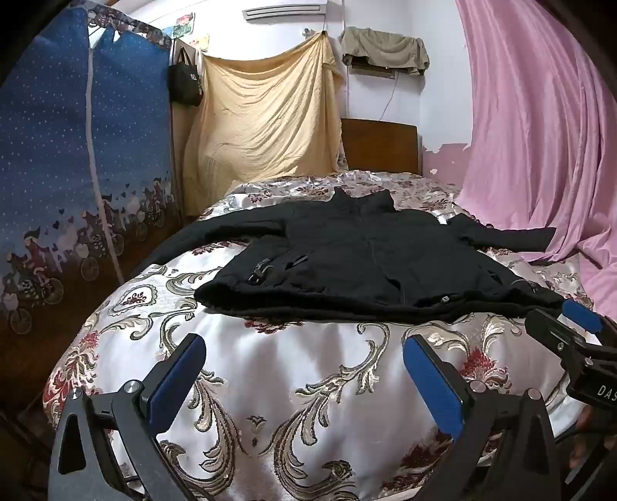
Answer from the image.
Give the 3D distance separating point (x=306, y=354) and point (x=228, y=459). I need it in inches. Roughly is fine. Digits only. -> 4
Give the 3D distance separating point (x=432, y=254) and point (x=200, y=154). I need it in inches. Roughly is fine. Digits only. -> 59
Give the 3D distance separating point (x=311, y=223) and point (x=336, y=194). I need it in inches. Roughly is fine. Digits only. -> 9
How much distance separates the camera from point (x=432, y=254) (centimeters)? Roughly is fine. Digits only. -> 45
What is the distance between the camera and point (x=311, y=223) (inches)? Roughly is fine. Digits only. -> 24
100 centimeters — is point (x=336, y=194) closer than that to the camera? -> yes
